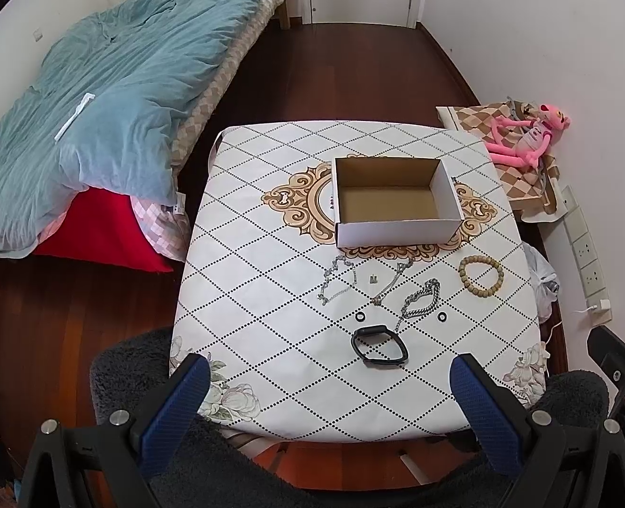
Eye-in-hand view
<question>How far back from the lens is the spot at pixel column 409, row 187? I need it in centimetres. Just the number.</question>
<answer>48.1</answer>
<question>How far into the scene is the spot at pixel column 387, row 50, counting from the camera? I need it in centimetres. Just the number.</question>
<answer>161.3</answer>
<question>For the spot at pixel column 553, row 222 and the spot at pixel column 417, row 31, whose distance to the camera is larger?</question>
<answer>spot at pixel column 417, row 31</answer>
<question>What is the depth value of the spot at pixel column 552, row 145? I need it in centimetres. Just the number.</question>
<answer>69.5</answer>
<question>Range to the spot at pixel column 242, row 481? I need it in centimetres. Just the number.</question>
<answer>26.9</answer>
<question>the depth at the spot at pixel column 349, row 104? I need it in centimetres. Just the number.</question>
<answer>129.8</answer>
